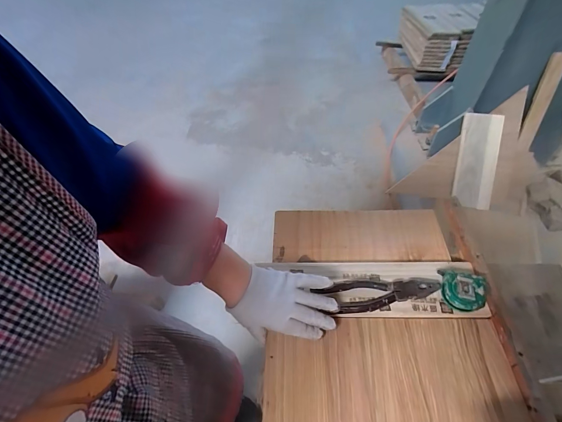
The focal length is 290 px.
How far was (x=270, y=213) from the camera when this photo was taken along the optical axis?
1614 millimetres

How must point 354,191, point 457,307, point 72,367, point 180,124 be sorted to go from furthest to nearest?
point 180,124 > point 354,191 > point 457,307 > point 72,367

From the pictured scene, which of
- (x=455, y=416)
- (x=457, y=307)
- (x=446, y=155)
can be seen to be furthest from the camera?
(x=446, y=155)

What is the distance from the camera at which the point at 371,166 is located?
149.7 cm

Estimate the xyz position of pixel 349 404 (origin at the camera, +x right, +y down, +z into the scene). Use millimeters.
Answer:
(89, 252, 384)

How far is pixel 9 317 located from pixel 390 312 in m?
0.44

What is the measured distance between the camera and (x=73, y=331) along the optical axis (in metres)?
0.20

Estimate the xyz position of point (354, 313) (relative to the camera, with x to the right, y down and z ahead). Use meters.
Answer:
(0.114, 0.159, 0.454)

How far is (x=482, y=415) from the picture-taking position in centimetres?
36.5

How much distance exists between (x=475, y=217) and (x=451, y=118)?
0.41 meters

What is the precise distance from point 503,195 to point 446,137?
32.8 centimetres

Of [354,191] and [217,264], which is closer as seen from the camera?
[217,264]

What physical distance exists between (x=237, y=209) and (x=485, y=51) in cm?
128.4

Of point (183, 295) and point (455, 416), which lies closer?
point (455, 416)

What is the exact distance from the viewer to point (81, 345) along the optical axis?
7.92 inches

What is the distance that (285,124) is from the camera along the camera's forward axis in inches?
73.66

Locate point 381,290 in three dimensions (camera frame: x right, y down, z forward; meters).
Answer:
(0.159, 0.126, 0.463)

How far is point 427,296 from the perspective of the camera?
0.45 meters

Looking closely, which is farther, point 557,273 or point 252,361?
point 252,361

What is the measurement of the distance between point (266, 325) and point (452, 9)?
187.5cm

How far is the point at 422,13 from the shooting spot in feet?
5.15

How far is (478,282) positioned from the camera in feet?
1.43

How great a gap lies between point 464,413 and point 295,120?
1.68 metres
